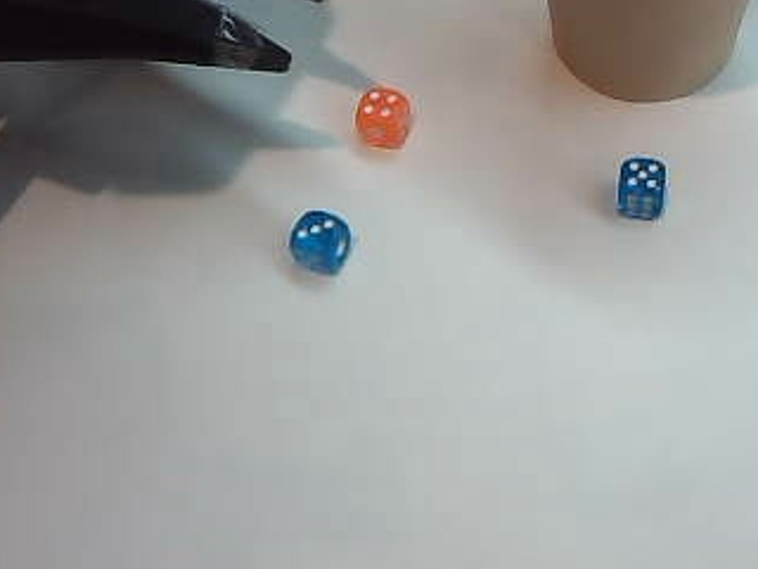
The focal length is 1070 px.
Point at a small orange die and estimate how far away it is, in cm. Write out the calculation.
Location: (382, 107)
Endpoints: (383, 86), (383, 148)
Size in the image = 148 - 86 = 62 px
Actual size ~ 1.7 cm
Distance = focal length * actual size / size in the image = 1070 * 1.7 / 62 = 29.3 cm
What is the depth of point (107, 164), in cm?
29.5
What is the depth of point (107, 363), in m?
0.261
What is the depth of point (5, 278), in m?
0.276
